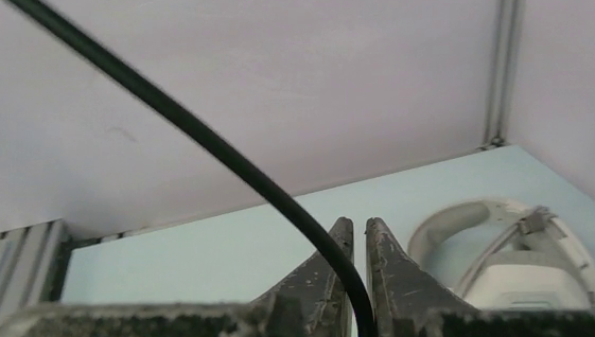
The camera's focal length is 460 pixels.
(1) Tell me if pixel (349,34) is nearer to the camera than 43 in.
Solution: yes
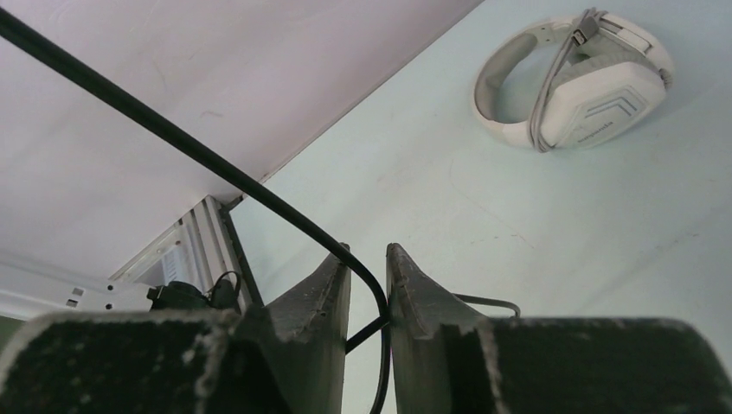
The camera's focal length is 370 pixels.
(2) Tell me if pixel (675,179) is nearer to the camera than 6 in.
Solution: no
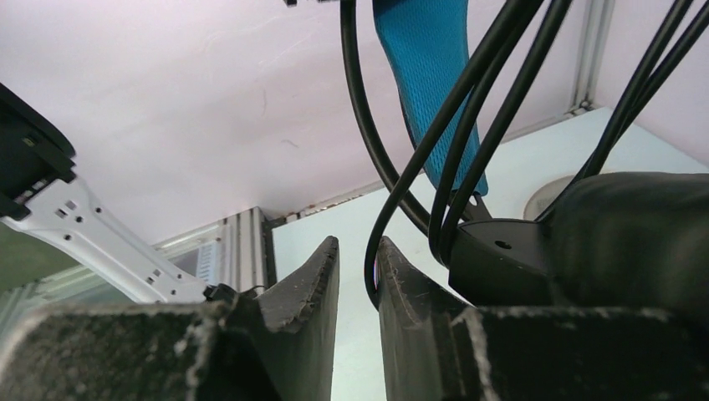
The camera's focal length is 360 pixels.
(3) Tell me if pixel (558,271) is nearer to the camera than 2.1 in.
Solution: no
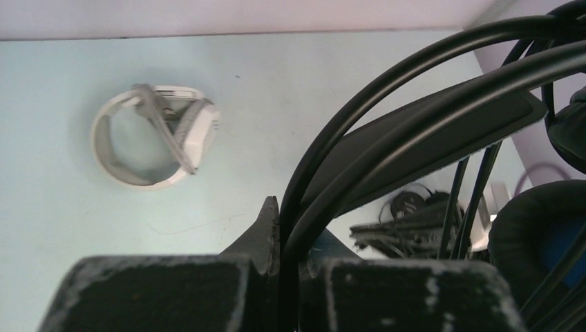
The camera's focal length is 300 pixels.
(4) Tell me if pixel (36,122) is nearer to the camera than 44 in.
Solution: yes
